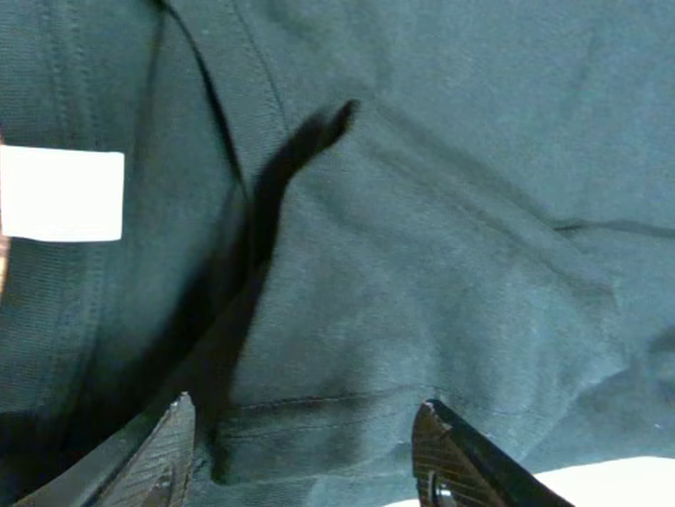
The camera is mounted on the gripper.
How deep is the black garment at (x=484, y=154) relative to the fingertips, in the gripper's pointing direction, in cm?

11.5 centimeters

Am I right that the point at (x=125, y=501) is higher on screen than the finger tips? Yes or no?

no

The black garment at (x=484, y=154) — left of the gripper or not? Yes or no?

no

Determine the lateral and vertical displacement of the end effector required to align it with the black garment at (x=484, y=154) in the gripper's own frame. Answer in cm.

7.3 centimeters right / 2.7 centimeters up

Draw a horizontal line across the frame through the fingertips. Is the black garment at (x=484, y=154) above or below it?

above

